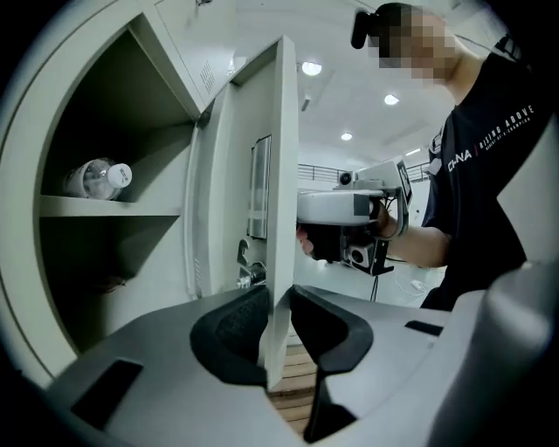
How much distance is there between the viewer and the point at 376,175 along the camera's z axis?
0.448ft

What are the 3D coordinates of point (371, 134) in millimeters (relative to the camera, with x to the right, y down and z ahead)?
(3759, -3552, 4141)

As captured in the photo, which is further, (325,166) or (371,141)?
(325,166)

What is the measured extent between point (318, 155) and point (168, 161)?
7227 mm

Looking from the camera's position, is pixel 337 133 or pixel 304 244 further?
pixel 337 133

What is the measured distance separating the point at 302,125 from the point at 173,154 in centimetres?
630.8

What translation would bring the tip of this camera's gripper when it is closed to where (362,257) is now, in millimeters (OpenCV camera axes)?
(93, -9, 33)

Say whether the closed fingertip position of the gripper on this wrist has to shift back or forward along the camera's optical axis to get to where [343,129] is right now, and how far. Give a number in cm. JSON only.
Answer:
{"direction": "forward", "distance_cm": 437.7}

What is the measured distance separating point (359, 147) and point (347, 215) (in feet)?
22.249

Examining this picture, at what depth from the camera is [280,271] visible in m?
0.099

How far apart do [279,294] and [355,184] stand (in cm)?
16.0

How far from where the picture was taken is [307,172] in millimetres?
6445

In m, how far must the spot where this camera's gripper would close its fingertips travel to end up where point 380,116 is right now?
5.842

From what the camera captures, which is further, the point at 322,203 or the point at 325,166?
the point at 325,166

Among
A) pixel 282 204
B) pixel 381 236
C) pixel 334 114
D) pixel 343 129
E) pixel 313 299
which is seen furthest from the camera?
pixel 343 129

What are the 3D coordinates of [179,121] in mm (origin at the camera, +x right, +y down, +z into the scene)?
(-231, -233, 218)

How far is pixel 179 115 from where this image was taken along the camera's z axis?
0.200 meters

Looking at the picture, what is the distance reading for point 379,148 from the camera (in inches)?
174.49

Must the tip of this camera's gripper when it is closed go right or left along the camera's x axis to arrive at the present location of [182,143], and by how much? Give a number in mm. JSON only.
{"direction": "left", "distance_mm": 232}

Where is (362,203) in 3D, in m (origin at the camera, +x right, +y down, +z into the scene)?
(0.069, -0.015, 0.099)

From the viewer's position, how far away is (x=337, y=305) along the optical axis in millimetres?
64

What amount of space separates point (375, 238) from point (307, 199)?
0.361ft

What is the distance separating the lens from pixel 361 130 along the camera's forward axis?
13.665ft

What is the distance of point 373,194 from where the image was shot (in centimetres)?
10.5

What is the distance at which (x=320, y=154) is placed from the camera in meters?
6.175

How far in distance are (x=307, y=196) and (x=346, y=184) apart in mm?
108

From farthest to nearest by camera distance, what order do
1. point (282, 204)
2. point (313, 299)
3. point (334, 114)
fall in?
point (334, 114)
point (282, 204)
point (313, 299)
